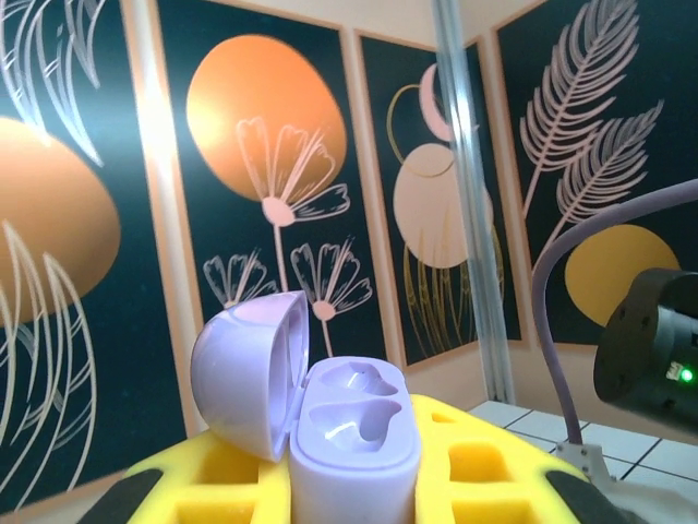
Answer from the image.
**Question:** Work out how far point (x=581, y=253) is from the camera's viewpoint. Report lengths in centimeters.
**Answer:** 75.5 centimeters

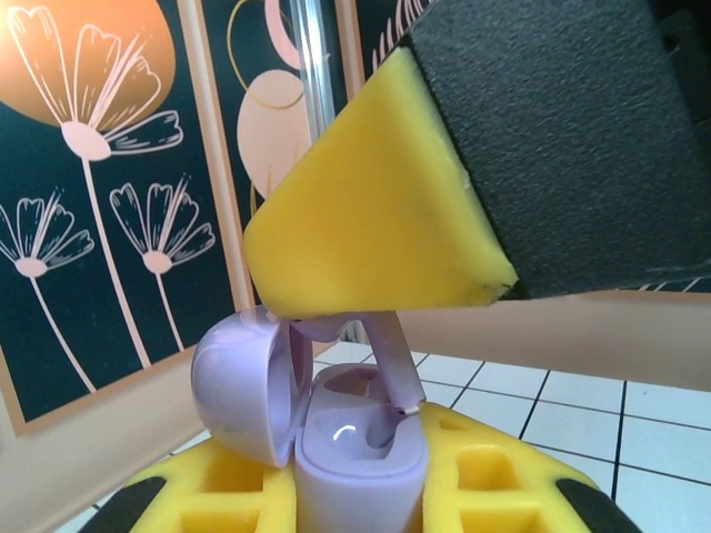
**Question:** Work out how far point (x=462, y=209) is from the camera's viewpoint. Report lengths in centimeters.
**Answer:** 5.3 centimeters

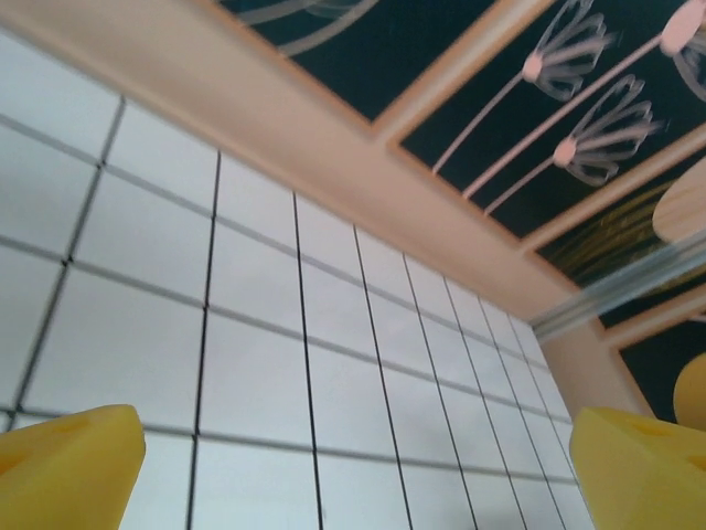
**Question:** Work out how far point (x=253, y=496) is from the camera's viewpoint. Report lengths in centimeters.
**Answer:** 28.7 centimeters

